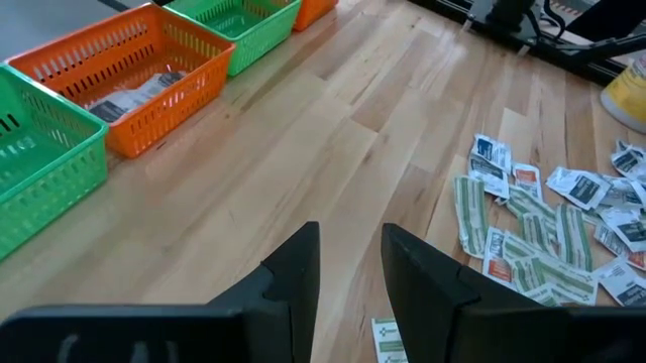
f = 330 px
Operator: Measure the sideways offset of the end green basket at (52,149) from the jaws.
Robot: Left: 24.0 cm.
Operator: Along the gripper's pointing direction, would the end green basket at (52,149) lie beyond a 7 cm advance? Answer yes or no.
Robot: Yes.
